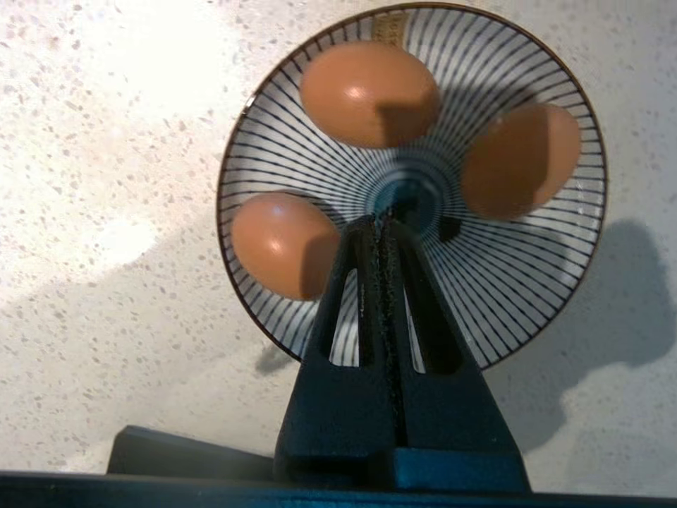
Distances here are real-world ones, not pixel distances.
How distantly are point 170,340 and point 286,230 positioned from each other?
118 millimetres

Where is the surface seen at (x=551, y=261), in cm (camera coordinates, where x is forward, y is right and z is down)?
(23.8, 11.1, 0.4)

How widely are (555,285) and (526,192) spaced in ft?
0.267

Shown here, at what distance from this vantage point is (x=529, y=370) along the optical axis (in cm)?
28.0

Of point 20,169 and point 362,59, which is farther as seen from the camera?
point 20,169

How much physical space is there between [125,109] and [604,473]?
1.220 feet

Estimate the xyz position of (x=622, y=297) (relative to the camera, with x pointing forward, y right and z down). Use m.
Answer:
(0.269, 0.167, 0.025)

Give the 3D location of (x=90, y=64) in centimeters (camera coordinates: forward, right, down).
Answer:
(20.8, -11.4, -8.8)

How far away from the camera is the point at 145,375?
0.262 metres

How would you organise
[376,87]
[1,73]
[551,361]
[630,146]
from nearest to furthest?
1. [376,87]
2. [1,73]
3. [630,146]
4. [551,361]

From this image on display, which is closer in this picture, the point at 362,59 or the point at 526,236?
the point at 362,59

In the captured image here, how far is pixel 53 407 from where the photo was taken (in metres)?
0.265

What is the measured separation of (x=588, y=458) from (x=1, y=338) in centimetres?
37.1

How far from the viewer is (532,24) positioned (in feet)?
0.715

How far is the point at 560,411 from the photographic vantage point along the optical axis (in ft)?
0.959

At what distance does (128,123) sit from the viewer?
0.218m

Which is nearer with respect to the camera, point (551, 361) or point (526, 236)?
point (526, 236)

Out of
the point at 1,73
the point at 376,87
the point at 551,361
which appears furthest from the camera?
the point at 551,361

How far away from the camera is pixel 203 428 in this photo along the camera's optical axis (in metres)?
0.276

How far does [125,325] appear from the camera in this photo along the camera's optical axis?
0.824 ft

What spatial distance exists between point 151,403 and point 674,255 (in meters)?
0.317

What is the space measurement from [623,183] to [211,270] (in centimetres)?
22.7

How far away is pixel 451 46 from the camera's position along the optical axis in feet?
0.623
